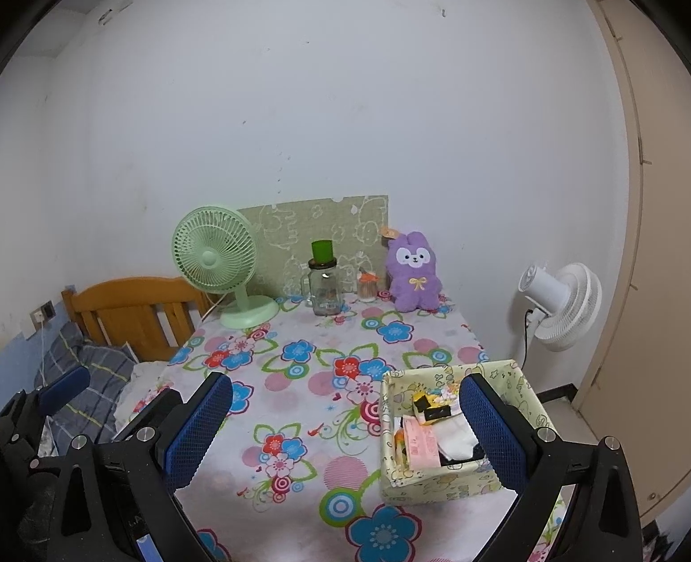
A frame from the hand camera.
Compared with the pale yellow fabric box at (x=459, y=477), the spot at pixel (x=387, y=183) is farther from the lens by 0.521 m.
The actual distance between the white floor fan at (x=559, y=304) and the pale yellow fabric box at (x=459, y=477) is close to 0.679 m.
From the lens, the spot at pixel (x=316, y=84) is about 0.611 m away.
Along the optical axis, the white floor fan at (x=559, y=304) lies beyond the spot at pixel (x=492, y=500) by 0.405 m.
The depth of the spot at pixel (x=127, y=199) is 0.705 m.
